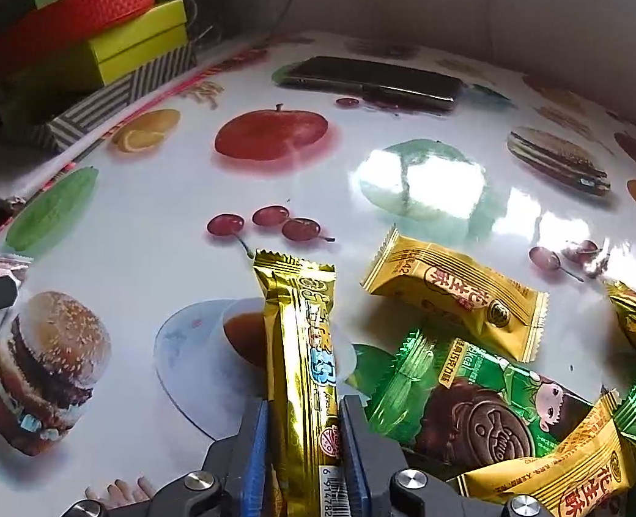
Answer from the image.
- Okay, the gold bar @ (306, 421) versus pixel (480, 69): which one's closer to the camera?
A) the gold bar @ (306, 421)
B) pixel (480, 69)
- A)
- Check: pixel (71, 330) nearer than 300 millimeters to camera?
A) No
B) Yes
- B)
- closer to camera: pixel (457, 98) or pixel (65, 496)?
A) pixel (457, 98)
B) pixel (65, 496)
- B)
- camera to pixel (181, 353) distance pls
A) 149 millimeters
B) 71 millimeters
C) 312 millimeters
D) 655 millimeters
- A)
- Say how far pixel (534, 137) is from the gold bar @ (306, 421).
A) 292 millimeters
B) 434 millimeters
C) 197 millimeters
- A)
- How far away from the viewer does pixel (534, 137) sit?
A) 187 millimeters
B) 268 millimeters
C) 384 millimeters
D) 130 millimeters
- B)
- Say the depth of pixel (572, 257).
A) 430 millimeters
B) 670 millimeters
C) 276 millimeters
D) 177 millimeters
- D)
